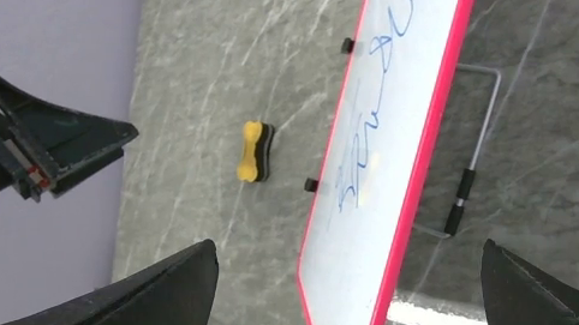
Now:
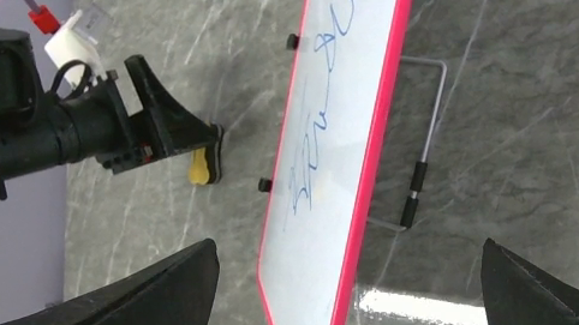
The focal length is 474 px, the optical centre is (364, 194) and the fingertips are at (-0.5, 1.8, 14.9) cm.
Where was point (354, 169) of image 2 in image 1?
[404, 170]
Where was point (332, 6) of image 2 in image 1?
[390, 9]
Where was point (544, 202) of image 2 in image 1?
out of view
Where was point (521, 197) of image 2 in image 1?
[572, 210]
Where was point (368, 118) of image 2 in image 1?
[422, 118]
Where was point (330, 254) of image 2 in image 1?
[373, 255]
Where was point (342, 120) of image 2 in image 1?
[394, 121]
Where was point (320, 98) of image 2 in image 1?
[372, 99]
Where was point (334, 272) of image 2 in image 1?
[376, 274]
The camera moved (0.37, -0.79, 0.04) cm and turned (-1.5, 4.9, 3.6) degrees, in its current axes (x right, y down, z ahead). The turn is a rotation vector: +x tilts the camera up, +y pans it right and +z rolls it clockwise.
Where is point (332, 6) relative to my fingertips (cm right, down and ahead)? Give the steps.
Match in image 1: (390, 9)
Lens distortion: small
Corrected for the turn = (390, 9) rotated by (1.5, -4.9, -3.6) degrees = (337, -5)
Shift in y = -5 - 6 = -11 px
Pixels from centre = -5 - 194 = -199 px
Depth = (focal length * move down - pixels from centre * move ahead) / shift = (474 * (-0.79) - (-199) * 0.04) / (-11) = (-374.46 - (-7.96)) / (-11) = -366.5 / (-11) = 33.3 cm
Right of the camera = (x - centre x) * depth / focal length = (332 - 364) * 33.3 / 474 = -2.2 cm
Down from the camera = (y - centre y) * depth / focal length = (6 - 194) * 33.3 / 474 = -13.2 cm
Offset = (right, down, depth) - fingertips = (-2.2, -13.2, 33.3) - (-0.5, 1.8, 14.9) = (-1.7, -15.0, 18.4) cm
Between the fingers? no
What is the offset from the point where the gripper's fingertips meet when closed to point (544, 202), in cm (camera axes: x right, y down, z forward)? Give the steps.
Match in image 1: out of view, so can't triangulate
Depth: about 35.8 cm
Right of the camera = (x - centre x) * depth / focal length = (544 - 364) * 35.8 / 474 = 13.6 cm
Down from the camera = (y - centre y) * depth / focal length = (202 - 194) * 35.8 / 474 = 0.6 cm
Offset = (right, down, depth) - fingertips = (13.6, 0.6, 35.8) - (-0.5, 1.8, 14.9) = (14.1, -1.2, 20.9) cm
Between the fingers? no
